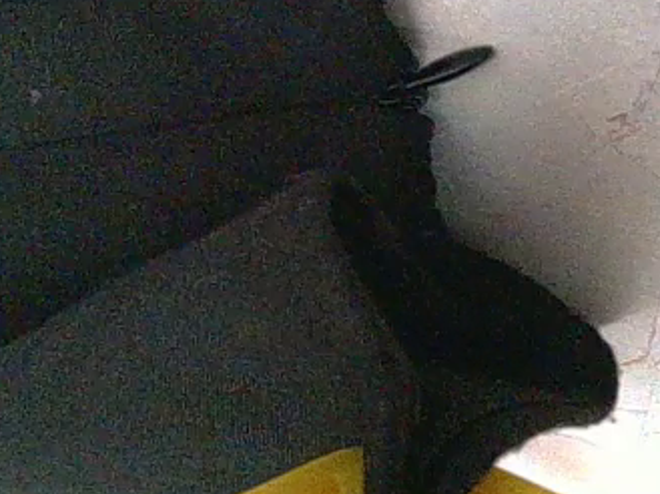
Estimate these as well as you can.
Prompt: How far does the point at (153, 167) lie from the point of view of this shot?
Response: 130 mm

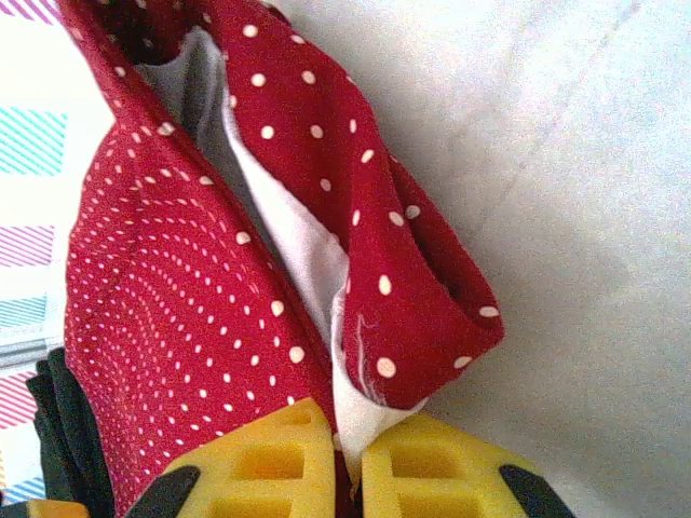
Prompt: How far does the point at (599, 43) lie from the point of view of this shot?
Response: 74 mm

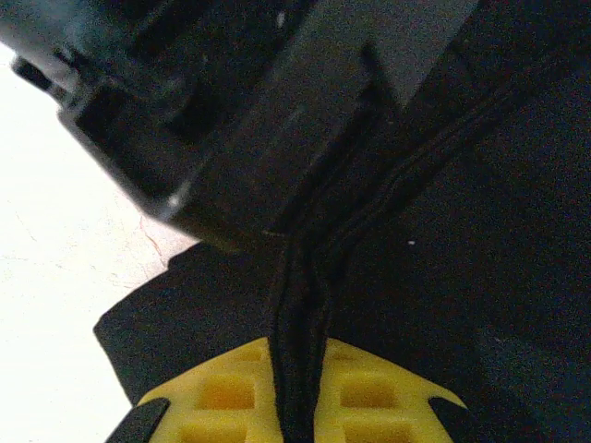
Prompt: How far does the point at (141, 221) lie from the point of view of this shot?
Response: 154 mm

